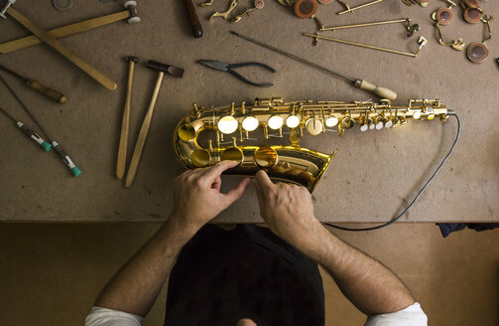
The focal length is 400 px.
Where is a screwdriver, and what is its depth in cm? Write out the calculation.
Location: (305, 61)
Opposite edges: (229, 31), (396, 96)
Apparent size = √((396 - 229)² + (96 - 31)²) = 179 px
Real size ≈ 38.2 cm
Distance = focal length × real size / apparent size = 400 × 38.2 / 179 = 85.4 cm
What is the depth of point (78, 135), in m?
0.841
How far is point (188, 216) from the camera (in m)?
0.763
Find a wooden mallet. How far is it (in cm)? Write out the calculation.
Location: (149, 116)
Opposite edges: (126, 186), (166, 65)
Apparent size = √((166 - 126)² + (186 - 65)²) = 127 px
Real size ≈ 26.7 cm
Distance = focal length × real size / apparent size = 400 × 26.7 / 127 = 84.1 cm
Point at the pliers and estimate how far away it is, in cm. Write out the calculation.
Location: (230, 67)
Opposite edges: (197, 61), (273, 83)
Apparent size = √((273 - 197)² + (83 - 61)²) = 79 px
Real size ≈ 16.8 cm
Distance = focal length × real size / apparent size = 400 × 16.8 / 79 = 85.1 cm
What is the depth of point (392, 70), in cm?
89.0
